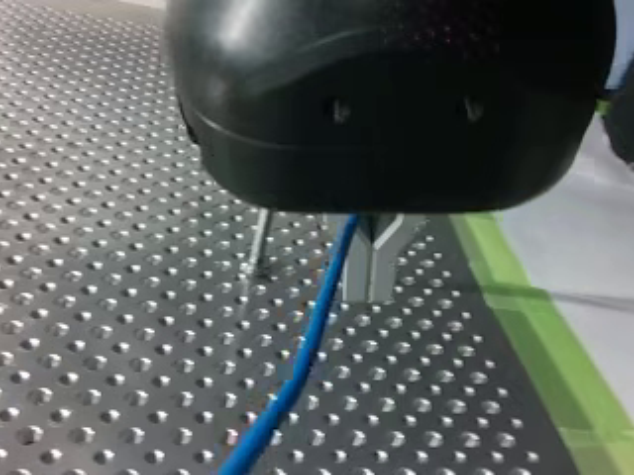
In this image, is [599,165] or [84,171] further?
[599,165]

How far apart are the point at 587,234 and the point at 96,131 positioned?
40.3 centimetres

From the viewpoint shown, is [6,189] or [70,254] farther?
[6,189]

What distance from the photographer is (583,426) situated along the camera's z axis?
320 mm

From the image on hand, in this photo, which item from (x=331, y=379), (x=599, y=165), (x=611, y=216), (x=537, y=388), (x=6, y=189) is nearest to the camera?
(x=331, y=379)

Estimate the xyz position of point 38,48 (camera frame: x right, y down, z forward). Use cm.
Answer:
(-24.6, -16.7, 54.3)

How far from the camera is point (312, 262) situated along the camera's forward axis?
0.381 meters

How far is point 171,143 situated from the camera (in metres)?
0.461

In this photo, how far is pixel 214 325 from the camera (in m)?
0.317

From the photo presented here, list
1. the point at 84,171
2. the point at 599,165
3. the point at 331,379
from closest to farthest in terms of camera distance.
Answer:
the point at 331,379
the point at 84,171
the point at 599,165

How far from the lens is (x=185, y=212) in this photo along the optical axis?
39.2 centimetres

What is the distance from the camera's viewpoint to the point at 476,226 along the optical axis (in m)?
0.466

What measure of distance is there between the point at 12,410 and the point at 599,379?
1.024ft

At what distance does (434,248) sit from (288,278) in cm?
12.1

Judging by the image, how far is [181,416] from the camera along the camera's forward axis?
268 millimetres

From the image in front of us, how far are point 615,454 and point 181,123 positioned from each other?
38.1cm

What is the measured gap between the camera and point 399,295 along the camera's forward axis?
0.373 m

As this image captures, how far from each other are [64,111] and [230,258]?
0.656 ft

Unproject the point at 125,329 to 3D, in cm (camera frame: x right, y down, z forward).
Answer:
(-9.5, 4.6, 30.1)

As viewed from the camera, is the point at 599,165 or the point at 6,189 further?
the point at 599,165

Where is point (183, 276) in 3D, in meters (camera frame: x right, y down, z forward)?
(-0.076, 0.022, 0.342)

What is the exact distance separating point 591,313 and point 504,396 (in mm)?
124

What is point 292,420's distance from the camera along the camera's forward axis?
0.918 feet
